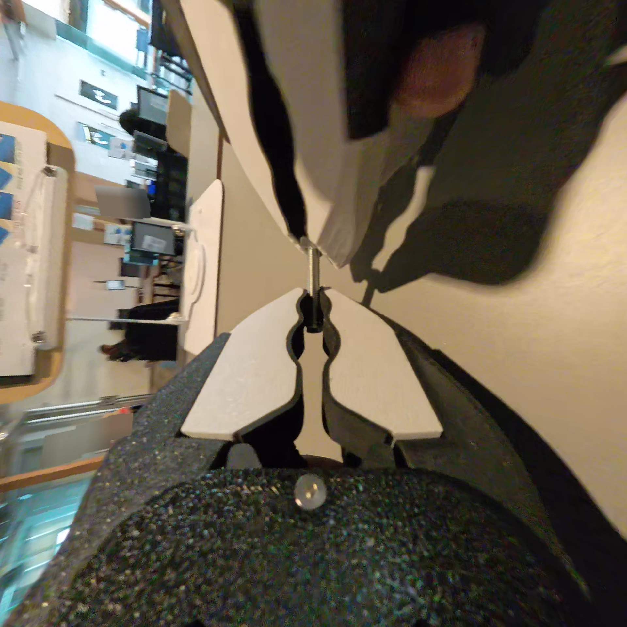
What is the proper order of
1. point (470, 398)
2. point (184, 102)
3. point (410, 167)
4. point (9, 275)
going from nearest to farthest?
point (470, 398) < point (410, 167) < point (9, 275) < point (184, 102)

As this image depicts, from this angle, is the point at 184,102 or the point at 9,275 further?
the point at 184,102

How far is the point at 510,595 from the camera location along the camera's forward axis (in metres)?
0.04

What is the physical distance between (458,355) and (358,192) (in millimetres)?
72

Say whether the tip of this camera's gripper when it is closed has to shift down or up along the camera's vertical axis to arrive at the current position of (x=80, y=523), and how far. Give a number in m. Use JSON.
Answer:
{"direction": "down", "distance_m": 0.048}

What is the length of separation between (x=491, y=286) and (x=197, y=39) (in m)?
0.13

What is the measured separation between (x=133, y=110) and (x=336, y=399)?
3.79 metres

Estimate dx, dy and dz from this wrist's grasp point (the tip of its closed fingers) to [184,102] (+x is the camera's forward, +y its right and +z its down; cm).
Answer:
(144.8, -78.4, -126.6)

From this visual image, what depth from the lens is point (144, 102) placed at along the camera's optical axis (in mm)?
1979

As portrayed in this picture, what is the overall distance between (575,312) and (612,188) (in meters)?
0.04

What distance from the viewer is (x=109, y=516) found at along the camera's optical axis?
49 mm

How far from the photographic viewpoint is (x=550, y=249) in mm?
83

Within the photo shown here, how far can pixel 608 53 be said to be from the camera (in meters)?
0.08

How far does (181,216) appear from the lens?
7.902ft

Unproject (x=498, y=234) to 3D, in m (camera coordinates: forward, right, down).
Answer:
(0.094, 0.066, -0.028)

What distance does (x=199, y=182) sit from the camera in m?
0.41

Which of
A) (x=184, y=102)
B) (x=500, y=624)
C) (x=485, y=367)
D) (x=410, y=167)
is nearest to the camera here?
(x=500, y=624)

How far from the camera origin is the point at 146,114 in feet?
6.52

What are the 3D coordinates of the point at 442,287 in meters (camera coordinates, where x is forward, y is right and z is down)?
(0.109, 0.053, -0.011)

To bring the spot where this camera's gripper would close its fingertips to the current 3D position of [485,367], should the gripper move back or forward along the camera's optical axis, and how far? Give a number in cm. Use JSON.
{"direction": "back", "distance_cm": 4.9}

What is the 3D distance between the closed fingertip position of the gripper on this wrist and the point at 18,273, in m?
0.37

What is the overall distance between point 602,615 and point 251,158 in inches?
6.89

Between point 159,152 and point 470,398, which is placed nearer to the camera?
point 470,398

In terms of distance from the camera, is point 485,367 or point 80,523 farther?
point 485,367

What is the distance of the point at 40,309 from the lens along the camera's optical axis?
11.63 inches

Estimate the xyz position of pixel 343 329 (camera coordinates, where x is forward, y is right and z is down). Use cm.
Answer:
(9.9, 1.1, 0.6)

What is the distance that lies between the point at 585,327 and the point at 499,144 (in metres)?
0.07
